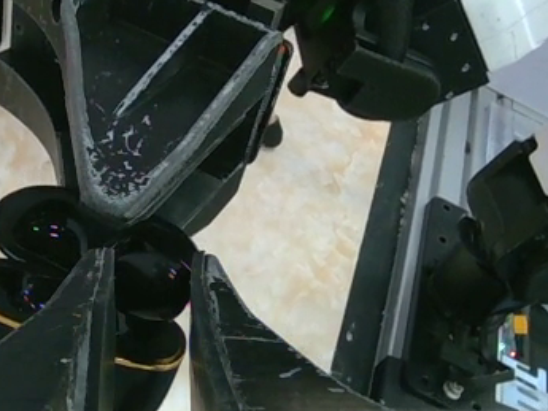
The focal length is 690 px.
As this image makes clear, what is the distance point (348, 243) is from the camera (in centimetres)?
57.5

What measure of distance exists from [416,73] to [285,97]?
1.154 feet

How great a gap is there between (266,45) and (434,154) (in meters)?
0.523

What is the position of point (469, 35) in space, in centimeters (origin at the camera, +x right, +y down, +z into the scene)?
(8.2, -7.4, 31.3)

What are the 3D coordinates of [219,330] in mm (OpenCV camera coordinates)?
(-8, 19, 103)

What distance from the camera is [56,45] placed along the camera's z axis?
19.8 cm

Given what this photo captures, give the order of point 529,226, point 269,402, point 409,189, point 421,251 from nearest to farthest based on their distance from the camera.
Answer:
1. point 269,402
2. point 529,226
3. point 421,251
4. point 409,189

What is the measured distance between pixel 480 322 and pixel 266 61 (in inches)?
15.84

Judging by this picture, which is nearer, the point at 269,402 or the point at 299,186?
the point at 269,402

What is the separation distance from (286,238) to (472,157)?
0.256 m

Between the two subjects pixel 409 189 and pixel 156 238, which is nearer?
pixel 156 238

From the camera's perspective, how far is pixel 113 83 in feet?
0.610

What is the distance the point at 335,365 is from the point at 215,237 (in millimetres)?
127

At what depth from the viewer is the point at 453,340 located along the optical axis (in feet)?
1.773

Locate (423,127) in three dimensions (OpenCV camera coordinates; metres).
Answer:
(0.145, -0.078, 0.722)

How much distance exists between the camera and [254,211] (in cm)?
55.2

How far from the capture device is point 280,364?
90mm

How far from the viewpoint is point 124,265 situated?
152mm

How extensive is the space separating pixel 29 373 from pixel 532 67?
77.8 cm

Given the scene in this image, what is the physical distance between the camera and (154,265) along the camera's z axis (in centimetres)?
15.3

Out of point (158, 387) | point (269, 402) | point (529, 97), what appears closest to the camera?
point (269, 402)

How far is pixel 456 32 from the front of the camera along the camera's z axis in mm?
311

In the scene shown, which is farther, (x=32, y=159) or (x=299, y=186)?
(x=299, y=186)
